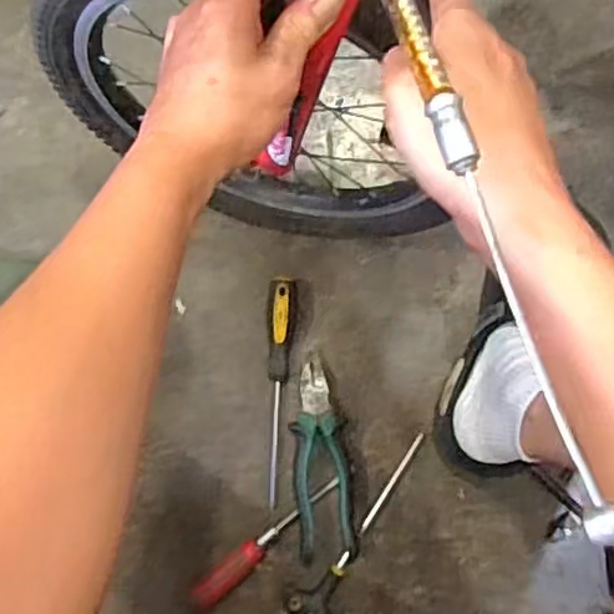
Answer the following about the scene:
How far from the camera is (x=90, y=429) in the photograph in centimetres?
28.8

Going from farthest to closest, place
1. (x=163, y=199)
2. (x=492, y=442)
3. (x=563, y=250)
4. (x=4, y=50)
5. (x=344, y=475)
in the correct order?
(x=4, y=50)
(x=344, y=475)
(x=492, y=442)
(x=163, y=199)
(x=563, y=250)

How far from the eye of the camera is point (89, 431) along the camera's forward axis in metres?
0.287

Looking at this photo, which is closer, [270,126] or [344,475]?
[270,126]

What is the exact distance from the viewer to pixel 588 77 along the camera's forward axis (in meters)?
0.817

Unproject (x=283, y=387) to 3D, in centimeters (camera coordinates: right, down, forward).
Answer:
(-2.4, 8.0, 79.7)

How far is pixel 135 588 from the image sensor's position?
802 mm

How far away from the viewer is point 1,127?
32.48 inches

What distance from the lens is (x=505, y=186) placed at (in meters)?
0.316

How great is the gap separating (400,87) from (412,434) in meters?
0.516

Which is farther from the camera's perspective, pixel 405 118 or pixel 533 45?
pixel 533 45

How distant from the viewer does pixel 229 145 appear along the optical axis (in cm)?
37.7

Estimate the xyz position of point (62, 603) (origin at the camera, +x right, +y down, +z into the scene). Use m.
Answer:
(-0.080, 0.096, 0.264)

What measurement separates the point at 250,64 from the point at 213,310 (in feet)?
1.444

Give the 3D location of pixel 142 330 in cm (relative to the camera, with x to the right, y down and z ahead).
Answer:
(-6.8, 0.9, 32.6)

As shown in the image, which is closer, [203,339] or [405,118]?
[405,118]

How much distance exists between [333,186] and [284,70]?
361 mm

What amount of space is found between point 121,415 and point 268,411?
494mm

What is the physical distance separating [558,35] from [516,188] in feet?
1.957

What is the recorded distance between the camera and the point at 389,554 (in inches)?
30.89

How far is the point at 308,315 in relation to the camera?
808mm

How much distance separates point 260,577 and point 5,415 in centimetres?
54.8

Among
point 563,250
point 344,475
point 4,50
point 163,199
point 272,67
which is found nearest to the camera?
point 563,250
